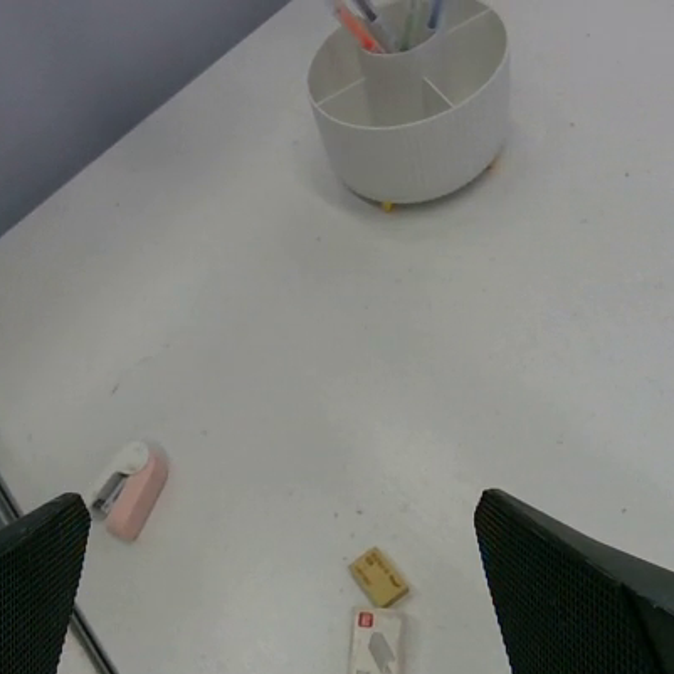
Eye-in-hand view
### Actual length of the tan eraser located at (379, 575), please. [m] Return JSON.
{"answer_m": 0.035}

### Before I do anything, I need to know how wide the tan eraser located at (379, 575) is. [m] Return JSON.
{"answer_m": 0.024}

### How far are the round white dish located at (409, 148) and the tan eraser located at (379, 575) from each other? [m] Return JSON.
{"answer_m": 0.294}

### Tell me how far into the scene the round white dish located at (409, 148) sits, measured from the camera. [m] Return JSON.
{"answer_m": 0.465}

